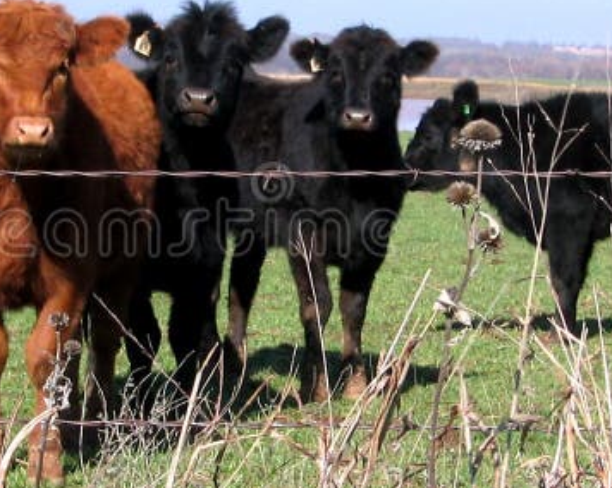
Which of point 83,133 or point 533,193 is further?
point 533,193

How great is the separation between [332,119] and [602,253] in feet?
22.2

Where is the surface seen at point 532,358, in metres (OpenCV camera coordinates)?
(0.48, 0.24, 3.40)

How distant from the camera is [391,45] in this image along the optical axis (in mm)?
9687

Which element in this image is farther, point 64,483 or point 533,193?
point 533,193

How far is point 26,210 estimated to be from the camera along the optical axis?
20.9ft

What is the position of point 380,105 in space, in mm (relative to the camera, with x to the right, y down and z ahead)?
(455, -848, 9603)

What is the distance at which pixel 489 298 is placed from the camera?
41.4ft

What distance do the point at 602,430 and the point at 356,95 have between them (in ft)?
21.5

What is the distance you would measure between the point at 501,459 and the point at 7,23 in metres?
3.74

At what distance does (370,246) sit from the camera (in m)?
9.15

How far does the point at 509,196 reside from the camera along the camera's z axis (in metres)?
12.3

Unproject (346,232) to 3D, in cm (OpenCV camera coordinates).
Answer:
(23, -7, 920)

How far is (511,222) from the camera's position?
40.9ft

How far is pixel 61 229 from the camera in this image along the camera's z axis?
6466 mm

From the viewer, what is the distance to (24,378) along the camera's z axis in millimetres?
8670

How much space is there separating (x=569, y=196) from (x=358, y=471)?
787 centimetres

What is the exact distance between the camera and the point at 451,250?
1633 cm

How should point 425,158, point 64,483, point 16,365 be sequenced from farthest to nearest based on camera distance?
point 425,158, point 16,365, point 64,483

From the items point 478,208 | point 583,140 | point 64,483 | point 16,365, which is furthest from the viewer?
point 583,140

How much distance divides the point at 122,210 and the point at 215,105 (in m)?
1.80

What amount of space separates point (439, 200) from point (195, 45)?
14.3 meters

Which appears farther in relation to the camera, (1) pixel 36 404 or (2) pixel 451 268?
(2) pixel 451 268
